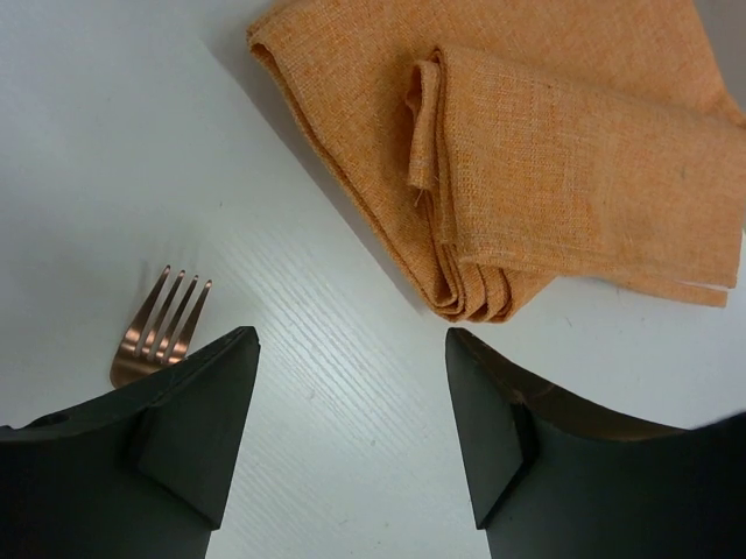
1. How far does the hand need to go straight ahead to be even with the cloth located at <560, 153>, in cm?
13.7
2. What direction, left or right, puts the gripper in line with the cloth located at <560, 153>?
right
